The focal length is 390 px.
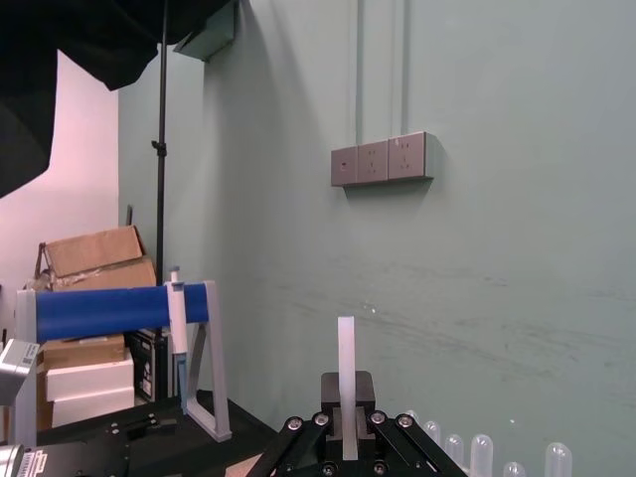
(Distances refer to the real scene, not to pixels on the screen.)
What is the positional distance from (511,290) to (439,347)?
18.7 cm

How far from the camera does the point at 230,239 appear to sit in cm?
138.6

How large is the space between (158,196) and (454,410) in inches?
37.67

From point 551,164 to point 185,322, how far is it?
648 mm

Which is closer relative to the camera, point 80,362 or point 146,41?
point 146,41

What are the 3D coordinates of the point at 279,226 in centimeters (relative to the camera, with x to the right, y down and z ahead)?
(-12.5, -5.6, 116.1)

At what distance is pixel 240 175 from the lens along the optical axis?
4.325 feet

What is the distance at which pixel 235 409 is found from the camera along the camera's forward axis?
79.4 centimetres

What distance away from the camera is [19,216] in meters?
2.123

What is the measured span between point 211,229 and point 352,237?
0.740 meters

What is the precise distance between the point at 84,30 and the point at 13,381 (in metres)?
1.146

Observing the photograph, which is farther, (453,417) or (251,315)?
(251,315)

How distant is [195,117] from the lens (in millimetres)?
1578

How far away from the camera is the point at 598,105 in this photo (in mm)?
569

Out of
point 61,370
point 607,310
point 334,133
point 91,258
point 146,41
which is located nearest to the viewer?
point 607,310

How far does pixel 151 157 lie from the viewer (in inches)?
79.25

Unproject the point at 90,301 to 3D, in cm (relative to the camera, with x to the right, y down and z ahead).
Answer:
(-35.2, 8.7, 59.1)

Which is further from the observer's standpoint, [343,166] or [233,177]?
[233,177]

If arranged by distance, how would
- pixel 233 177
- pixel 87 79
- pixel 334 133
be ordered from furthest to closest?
pixel 87 79
pixel 233 177
pixel 334 133

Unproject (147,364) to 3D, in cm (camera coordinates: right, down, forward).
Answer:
(-74.0, 50.7, 165.2)

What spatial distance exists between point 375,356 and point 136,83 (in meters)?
2.072

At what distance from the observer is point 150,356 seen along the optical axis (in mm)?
1635

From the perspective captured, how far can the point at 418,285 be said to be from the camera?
0.804 metres
